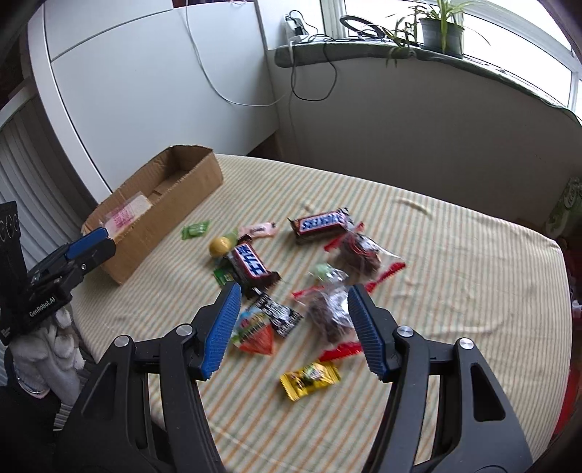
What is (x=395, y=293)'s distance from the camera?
20.6cm

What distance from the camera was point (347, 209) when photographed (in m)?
0.282

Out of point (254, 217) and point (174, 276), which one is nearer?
point (174, 276)

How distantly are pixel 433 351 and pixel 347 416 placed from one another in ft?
0.435

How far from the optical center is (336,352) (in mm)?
168

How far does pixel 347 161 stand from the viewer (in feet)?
2.441

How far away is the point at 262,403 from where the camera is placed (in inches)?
6.05

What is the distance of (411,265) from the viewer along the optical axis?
22.3 centimetres

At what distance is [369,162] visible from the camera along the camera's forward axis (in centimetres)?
70.1

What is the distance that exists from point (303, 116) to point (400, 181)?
39.7 cm

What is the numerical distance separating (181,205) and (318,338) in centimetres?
26.8

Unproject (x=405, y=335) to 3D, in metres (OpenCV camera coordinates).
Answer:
(0.042, 0.039, 0.069)

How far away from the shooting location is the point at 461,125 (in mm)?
440

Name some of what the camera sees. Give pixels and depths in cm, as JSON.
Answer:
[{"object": "snacks", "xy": [329, 274], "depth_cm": 21.9}, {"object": "striped bed", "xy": [437, 255], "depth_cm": 22.3}]

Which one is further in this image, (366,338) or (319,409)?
(319,409)

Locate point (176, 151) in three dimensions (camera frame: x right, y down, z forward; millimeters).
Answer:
(-246, -168, 412)

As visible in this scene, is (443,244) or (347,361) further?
(443,244)

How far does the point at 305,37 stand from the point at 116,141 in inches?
25.87
